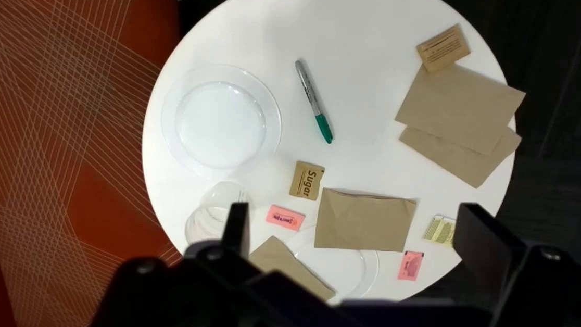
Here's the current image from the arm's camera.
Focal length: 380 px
[request] What's the extra depth of the spot at pixel (549, 123) beyond the marker at pixel (313, 99)?
(1) 123.0 centimetres (2) 76.6 centimetres
[reply] (2)
[request] camera distance: the desk at pixel (364, 48) less than the cup at pixel (210, 219)?
(1) No (2) Yes
[reply] (2)
[request] Estimate how far the marker at pixel (313, 99) lies from the spot at pixel (549, 123) in the physical scene.
(1) 70.5 centimetres (2) 115.1 centimetres (3) 306.6 centimetres (4) 187.8 centimetres
[reply] (2)
[request] Give the depth of the spot at pixel (555, 127) relative to the camera.
(1) 69.9 centimetres (2) 260.7 centimetres (3) 135.0 centimetres
[reply] (3)
[request] Which one is closer up, the spot at pixel (520, 57) or the spot at pixel (174, 100)?
(1) the spot at pixel (174, 100) (2) the spot at pixel (520, 57)
[reply] (1)
[request] Tell me how far into the scene the spot at pixel (355, 239) sits, measured from the camera.
(1) 44.0 centimetres (2) 67.4 centimetres (3) 103.4 centimetres
[reply] (2)
[request] Guess how far the spot at pixel (355, 234) is from the lens.
(1) 32.0 centimetres (2) 140.1 centimetres (3) 67.0 centimetres (4) 15.3 centimetres
[reply] (3)
